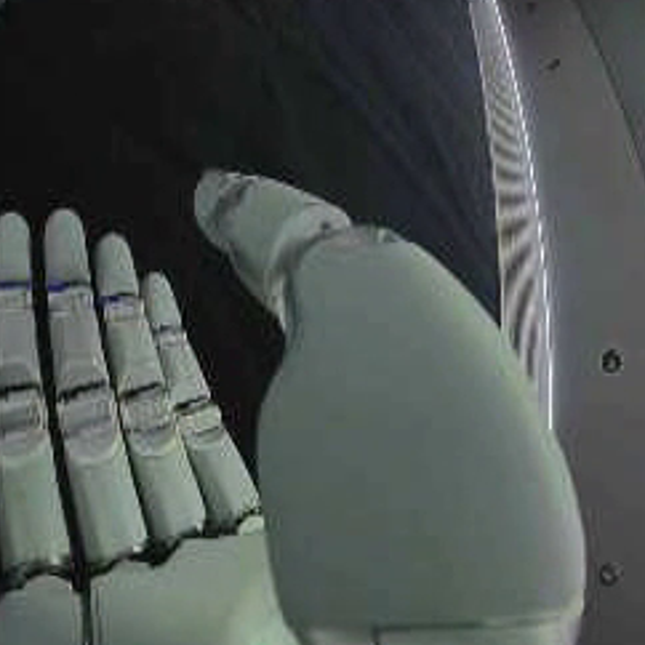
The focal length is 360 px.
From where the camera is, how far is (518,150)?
1.541m

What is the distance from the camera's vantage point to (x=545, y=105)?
1.465 m

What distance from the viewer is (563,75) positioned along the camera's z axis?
4.537 feet

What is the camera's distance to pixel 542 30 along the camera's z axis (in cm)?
149.1

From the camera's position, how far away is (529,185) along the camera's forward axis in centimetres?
148.7
